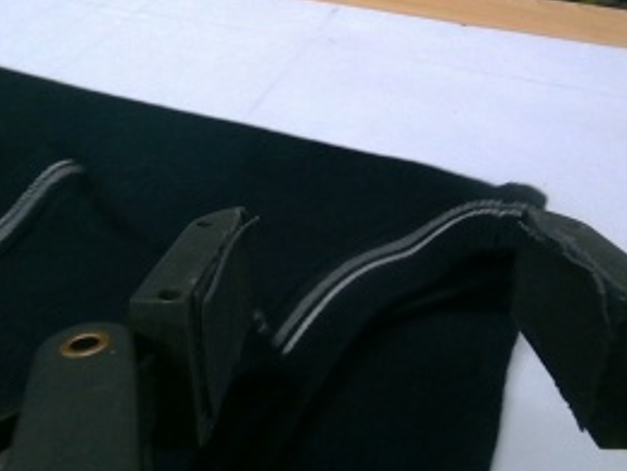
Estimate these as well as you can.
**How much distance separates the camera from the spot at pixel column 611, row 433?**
Roughly 7.7 centimetres from the viewpoint.

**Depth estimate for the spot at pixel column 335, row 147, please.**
The spot at pixel column 335, row 147 sits about 22.8 centimetres away.

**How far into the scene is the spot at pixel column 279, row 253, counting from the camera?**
Its depth is about 18.7 centimetres.

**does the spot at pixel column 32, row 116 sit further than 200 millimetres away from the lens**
Yes.

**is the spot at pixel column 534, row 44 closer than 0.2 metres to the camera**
No.

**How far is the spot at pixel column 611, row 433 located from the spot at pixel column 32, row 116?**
approx 26.0 centimetres

